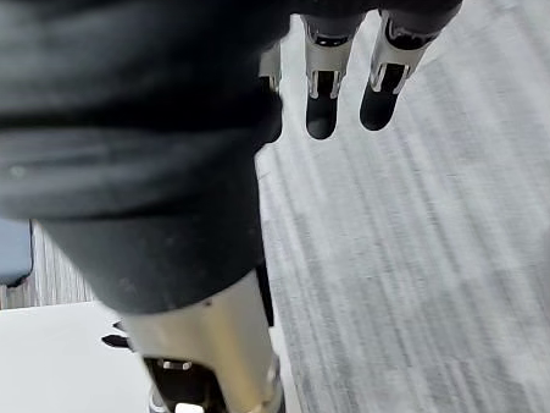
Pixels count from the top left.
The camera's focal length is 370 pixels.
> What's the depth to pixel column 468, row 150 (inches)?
22 in
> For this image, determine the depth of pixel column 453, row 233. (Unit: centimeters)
56 cm
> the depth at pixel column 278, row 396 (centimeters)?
10 cm
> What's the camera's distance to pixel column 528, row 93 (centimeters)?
49 cm
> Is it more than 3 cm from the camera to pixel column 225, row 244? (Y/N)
Y
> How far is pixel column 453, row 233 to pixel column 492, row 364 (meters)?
0.19 m
